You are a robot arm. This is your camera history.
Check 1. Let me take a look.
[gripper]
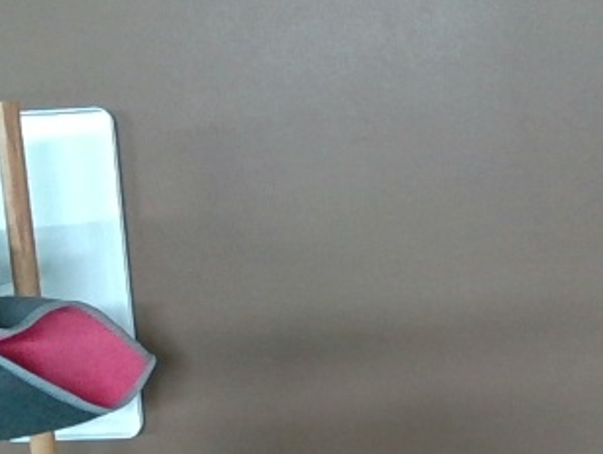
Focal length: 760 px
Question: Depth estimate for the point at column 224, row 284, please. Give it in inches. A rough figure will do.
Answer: Approx. 22 inches

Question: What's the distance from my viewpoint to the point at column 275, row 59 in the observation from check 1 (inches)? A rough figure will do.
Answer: Approx. 21 inches

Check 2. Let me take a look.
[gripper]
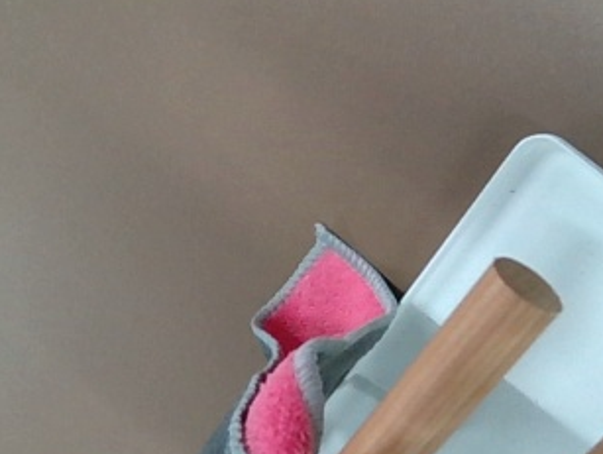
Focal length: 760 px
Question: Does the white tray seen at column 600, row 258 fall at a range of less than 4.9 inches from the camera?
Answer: No

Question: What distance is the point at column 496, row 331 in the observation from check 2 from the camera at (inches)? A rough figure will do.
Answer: Approx. 5 inches

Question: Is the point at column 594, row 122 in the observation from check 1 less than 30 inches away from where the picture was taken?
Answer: Yes

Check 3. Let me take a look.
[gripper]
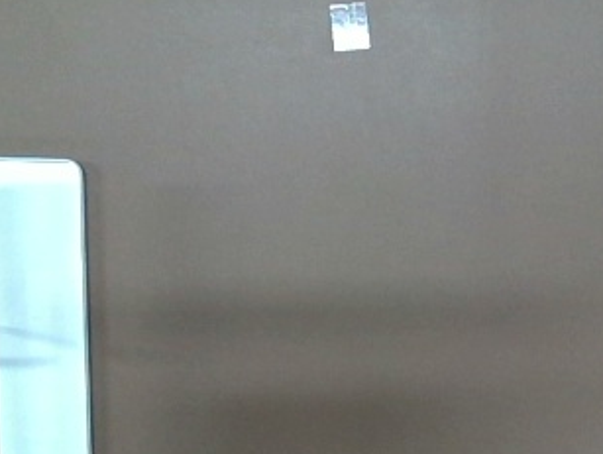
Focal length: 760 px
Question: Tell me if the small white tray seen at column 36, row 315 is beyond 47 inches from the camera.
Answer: No

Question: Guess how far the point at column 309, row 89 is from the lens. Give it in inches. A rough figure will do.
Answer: Approx. 21 inches

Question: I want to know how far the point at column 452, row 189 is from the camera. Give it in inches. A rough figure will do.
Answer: Approx. 21 inches

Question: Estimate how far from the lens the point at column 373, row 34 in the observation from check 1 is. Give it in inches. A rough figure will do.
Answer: Approx. 21 inches

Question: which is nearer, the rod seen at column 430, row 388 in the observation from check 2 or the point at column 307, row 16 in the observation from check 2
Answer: The rod seen at column 430, row 388 in the observation from check 2

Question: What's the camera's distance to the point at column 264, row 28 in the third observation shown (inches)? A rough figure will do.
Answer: Approx. 20 inches

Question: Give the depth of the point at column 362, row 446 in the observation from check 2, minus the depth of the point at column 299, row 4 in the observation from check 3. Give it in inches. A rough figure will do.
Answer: -14 inches

